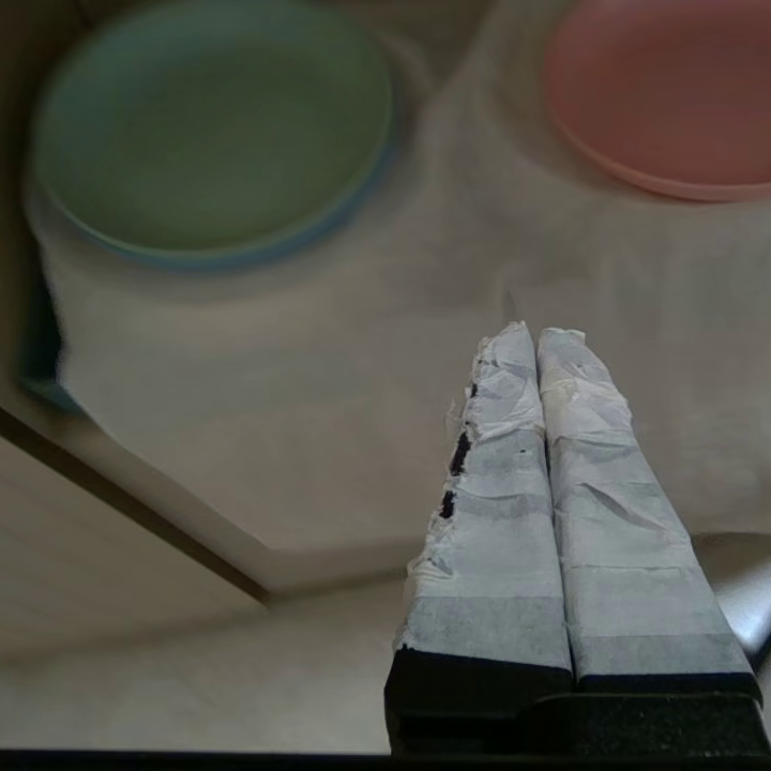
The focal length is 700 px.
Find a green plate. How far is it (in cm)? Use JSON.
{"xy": [211, 132], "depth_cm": 40.8}
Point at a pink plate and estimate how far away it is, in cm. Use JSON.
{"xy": [720, 97], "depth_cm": 39.6}
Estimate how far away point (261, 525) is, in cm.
52.2
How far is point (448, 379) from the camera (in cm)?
39.7
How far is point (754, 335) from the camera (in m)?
0.400
